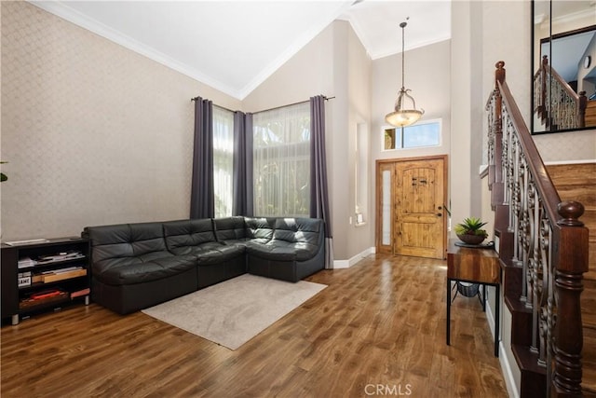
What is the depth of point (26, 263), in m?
2.62
